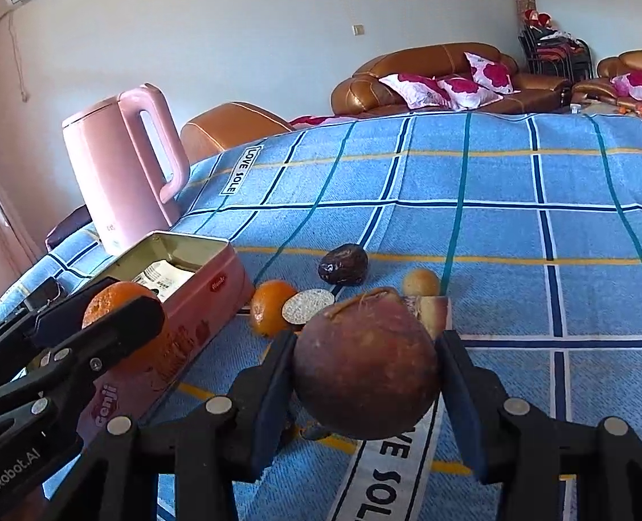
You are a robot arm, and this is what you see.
- excess range of the dark date @ (x=342, y=263) relative to the round brown-purple fruit @ (x=367, y=368): 16 centimetres
- camera-to-tin @ (x=179, y=311) distance: 23 centimetres
- the point at (x=203, y=48) depth value: 196 centimetres
- range the dark date @ (x=342, y=263) to the round brown-purple fruit @ (x=367, y=368): 16 centimetres
- measured depth of the point at (x=291, y=54): 224 centimetres
- straight-line distance the point at (x=479, y=94) to the tin @ (x=179, y=311): 259 centimetres
